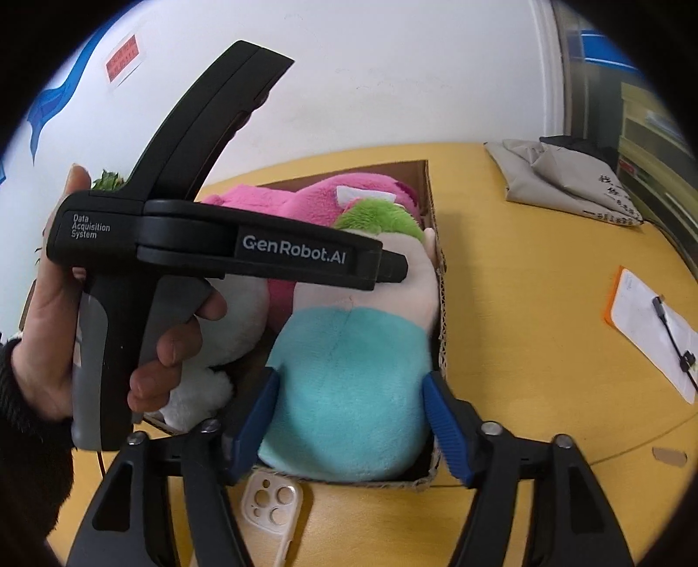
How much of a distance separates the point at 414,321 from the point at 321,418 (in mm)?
61

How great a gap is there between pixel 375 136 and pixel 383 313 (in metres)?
0.735

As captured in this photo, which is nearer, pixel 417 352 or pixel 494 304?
pixel 417 352

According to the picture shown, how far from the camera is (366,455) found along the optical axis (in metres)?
0.091

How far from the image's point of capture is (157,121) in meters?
0.623

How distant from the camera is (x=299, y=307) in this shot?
0.133 meters

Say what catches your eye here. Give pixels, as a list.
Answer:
- red sign (123, 59)

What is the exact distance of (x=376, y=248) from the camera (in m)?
0.097

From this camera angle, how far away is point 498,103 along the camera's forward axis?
0.508 meters

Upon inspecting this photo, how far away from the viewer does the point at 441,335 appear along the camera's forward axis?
0.131m

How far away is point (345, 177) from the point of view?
215mm

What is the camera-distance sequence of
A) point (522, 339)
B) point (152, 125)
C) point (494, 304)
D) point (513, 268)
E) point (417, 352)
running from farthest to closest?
point (152, 125) → point (513, 268) → point (494, 304) → point (522, 339) → point (417, 352)

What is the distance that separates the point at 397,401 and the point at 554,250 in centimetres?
31.9

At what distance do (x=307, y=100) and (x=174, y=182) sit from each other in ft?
2.490

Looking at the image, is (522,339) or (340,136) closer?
(522,339)

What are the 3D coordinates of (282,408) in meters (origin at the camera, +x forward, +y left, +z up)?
(0.101, 0.028, -0.043)

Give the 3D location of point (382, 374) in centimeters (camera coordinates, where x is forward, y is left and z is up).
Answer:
(10.2, -1.2, -2.8)

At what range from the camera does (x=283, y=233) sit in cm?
7.9
